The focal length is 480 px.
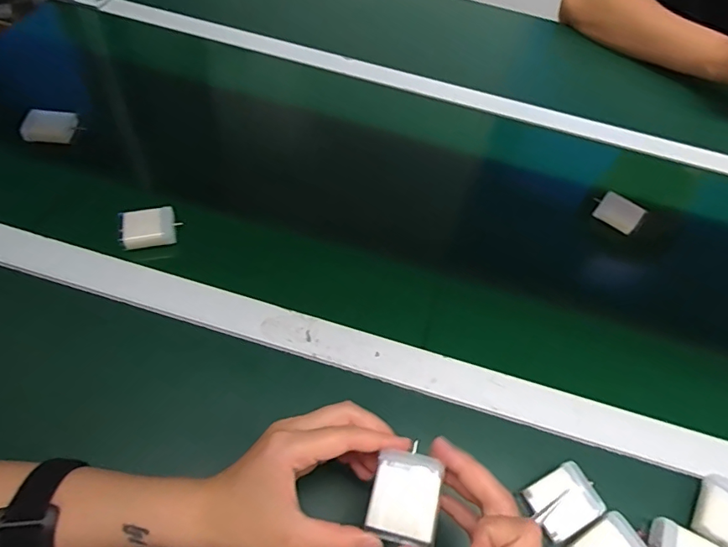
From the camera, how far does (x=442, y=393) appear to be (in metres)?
0.424

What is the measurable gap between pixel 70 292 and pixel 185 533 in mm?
277

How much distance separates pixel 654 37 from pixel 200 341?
82.6cm

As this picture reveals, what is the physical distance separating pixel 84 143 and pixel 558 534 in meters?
1.102

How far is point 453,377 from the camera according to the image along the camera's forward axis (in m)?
0.433

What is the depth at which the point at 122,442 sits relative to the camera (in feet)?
1.490

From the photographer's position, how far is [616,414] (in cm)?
44.7

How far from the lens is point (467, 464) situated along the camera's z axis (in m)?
0.289

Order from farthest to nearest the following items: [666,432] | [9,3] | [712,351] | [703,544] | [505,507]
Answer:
[9,3], [712,351], [666,432], [703,544], [505,507]

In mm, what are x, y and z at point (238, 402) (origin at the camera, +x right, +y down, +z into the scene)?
(-117, 120, 448)

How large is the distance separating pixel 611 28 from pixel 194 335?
834mm

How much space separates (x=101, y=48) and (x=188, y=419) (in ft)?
2.262

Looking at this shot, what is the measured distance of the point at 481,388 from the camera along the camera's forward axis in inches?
17.13

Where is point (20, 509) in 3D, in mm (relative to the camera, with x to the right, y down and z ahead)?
(-202, 139, 282)

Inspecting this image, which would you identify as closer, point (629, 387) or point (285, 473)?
point (285, 473)

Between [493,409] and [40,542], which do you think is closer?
[40,542]

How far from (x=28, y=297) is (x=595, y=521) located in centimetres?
53.3

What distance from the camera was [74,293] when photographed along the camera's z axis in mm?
458

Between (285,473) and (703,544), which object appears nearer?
(285,473)

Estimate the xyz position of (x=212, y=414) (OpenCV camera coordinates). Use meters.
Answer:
(-0.142, 0.133, 0.450)

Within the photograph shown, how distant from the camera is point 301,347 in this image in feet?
1.427

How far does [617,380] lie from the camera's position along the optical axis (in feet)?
4.336

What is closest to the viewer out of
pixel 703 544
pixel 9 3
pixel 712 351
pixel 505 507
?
pixel 505 507
